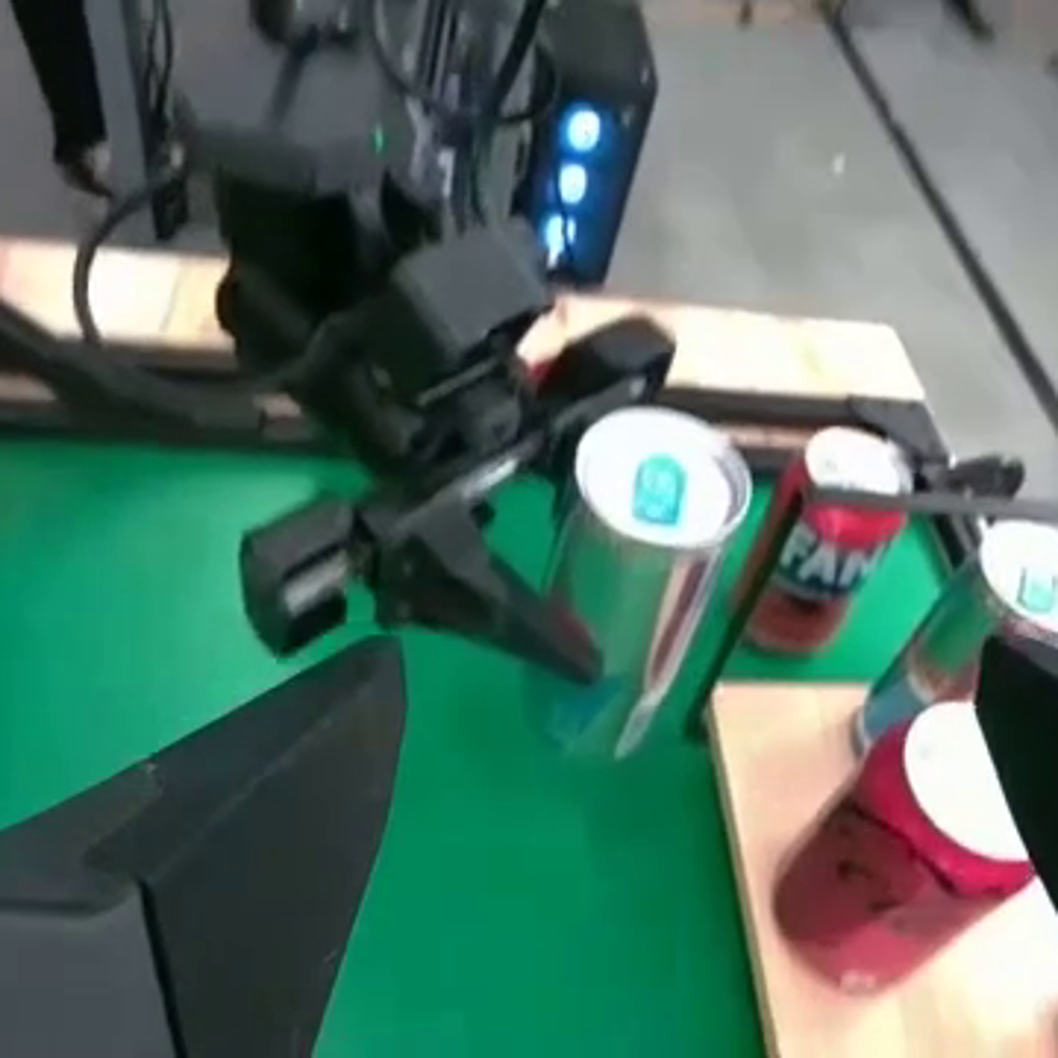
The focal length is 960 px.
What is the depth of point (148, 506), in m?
0.52
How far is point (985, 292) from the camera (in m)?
2.58
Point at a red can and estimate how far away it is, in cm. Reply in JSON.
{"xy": [841, 539], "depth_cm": 46.5}
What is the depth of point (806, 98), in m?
3.21
